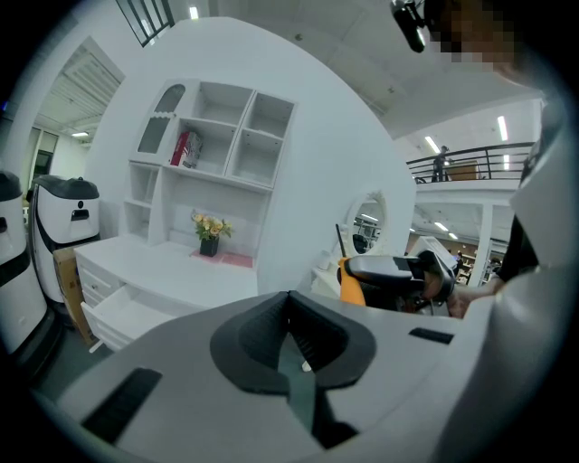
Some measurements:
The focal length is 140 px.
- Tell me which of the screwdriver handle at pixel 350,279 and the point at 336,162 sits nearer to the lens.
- The screwdriver handle at pixel 350,279.
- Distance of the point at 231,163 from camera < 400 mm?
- No.
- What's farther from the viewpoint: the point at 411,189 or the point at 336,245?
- The point at 411,189.
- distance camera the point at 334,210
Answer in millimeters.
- 1187 mm.
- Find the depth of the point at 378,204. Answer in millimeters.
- 1301 mm.
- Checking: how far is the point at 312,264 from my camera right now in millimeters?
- 1207 mm.
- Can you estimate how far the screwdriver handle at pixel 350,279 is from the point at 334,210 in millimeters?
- 1127 mm.
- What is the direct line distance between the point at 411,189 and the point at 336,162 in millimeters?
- 1310 mm.
